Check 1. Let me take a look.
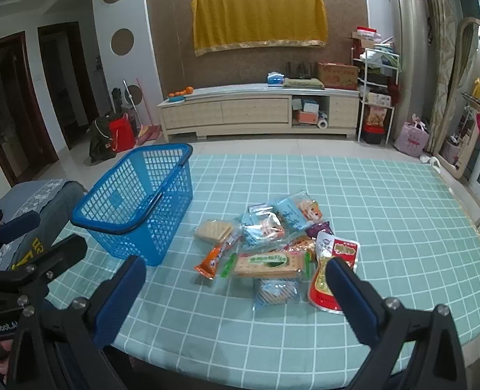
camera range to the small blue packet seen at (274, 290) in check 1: 11.3 in.
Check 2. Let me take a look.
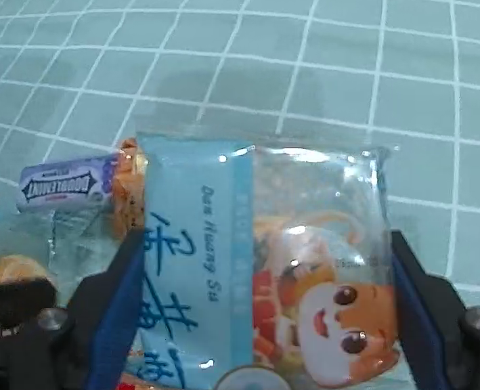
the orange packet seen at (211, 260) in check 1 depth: 13.2 in.
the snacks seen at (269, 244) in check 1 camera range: 13.9 in.
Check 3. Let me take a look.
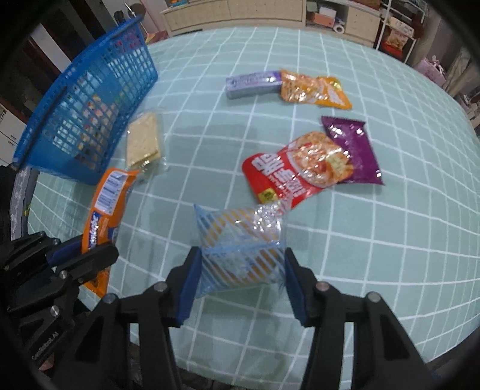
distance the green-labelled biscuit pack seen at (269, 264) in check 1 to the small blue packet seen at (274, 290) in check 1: 1.6 in.
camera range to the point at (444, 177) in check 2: 7.5 in.
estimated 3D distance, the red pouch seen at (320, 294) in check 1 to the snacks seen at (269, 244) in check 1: 4.7 in.
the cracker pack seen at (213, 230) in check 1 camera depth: 14.8 in.
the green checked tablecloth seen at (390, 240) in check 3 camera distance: 5.1 in.
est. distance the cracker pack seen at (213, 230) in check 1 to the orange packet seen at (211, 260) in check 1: 2.4 in.
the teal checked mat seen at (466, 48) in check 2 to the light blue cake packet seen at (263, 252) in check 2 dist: 8.0 in.
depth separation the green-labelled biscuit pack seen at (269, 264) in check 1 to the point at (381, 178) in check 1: 7.8 in.
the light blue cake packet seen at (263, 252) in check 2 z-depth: 4.0 in.
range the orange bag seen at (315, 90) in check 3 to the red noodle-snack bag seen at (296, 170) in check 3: 4.5 in.
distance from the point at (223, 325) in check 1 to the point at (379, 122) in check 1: 72.3 in.
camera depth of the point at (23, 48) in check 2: 11.9 in.
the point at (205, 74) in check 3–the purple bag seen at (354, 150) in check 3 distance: 8.7 in.
